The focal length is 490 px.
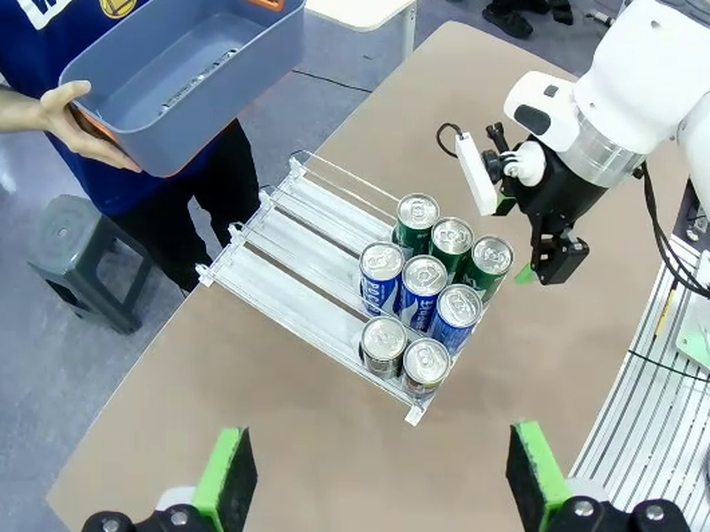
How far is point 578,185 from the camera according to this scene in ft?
1.260

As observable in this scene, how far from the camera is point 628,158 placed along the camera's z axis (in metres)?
0.340

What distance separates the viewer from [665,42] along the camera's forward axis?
25.7cm

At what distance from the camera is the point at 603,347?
63.9 cm

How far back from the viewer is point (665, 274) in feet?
2.734

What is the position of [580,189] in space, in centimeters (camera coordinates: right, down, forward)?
(19.6, -6.8, 38.7)

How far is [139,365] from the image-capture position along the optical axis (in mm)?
657

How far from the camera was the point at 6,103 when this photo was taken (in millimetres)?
499

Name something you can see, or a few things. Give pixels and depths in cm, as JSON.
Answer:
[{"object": "dispenser", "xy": [288, 245], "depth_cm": 72.1}]

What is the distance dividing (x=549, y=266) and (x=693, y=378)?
565 mm

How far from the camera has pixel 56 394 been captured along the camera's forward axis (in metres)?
1.511

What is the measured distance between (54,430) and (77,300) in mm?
490

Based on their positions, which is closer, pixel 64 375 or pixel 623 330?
pixel 623 330

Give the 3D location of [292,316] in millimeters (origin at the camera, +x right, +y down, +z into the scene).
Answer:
(-88, 71, 673)

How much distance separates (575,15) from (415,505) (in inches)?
110.06

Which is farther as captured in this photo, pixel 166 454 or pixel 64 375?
pixel 64 375

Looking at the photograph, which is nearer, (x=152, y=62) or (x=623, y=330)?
(x=152, y=62)

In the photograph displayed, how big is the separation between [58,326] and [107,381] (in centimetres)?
33.9
